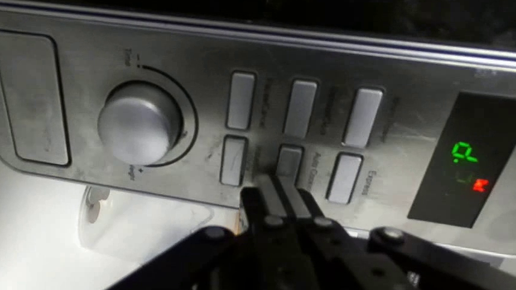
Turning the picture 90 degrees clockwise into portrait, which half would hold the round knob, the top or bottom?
Top

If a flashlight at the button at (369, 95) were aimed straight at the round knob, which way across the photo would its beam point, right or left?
Left

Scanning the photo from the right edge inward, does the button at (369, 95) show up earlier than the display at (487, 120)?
No

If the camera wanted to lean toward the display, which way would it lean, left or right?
Right

